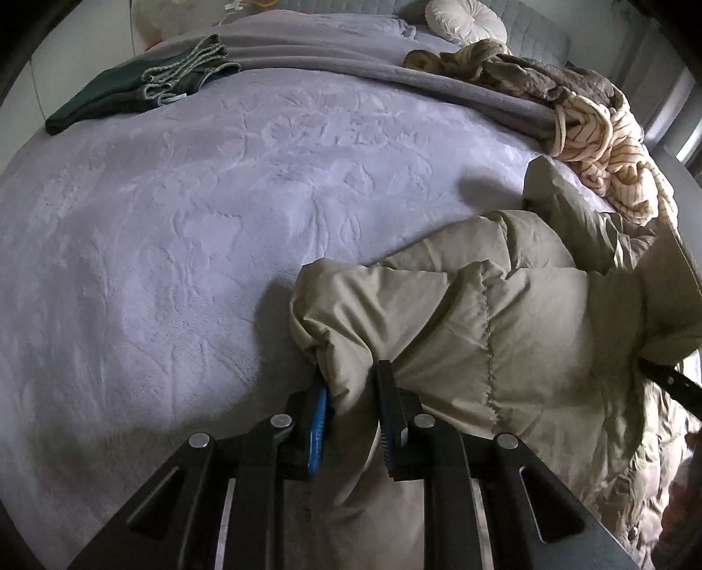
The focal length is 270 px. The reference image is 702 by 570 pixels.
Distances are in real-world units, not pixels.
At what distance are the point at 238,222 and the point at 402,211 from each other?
0.105m

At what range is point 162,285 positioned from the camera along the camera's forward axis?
115 mm

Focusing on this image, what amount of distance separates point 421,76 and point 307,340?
40.4 cm

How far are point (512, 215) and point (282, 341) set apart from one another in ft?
0.526

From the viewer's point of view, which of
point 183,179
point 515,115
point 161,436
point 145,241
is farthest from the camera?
point 515,115

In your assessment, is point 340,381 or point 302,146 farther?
point 302,146

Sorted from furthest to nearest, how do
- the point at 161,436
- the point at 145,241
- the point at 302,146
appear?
the point at 302,146 > the point at 145,241 > the point at 161,436

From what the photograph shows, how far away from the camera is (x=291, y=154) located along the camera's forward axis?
17.9cm

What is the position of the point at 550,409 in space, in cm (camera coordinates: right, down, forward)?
(10.3, 5.8, 10.6)

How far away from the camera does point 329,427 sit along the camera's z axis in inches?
3.79

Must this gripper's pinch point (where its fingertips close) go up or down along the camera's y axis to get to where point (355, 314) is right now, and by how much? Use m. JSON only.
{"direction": "up", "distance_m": 0.028}

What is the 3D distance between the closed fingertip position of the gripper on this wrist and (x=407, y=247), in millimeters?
79

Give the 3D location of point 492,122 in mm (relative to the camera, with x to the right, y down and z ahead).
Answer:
(226, -290, 330)

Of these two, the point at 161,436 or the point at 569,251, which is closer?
the point at 161,436

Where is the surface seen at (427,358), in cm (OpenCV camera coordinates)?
(3.3, 2.6, 11.6)

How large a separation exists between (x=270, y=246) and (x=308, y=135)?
0.407ft

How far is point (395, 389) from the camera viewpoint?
9.4 cm

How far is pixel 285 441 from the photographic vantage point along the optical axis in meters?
0.071

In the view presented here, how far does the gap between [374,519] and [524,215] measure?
0.198 metres

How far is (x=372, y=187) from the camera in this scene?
0.179m

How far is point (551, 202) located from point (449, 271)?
0.121m

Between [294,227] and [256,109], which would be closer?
[294,227]

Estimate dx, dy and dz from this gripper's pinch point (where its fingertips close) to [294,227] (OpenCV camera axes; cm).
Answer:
(-3.3, -7.6, 1.8)

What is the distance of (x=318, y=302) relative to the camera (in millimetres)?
115

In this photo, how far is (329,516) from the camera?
83 millimetres

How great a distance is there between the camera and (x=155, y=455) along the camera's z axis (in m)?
0.081

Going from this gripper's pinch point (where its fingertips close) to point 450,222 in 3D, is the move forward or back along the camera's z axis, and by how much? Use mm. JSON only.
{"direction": "forward", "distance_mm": 49}
